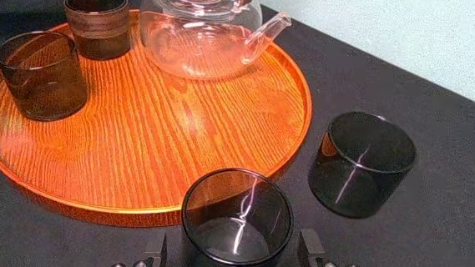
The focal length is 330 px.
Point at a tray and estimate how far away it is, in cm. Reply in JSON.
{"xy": [145, 137], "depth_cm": 30.7}
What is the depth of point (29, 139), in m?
0.292
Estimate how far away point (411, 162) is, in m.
0.232
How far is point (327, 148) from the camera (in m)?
0.249
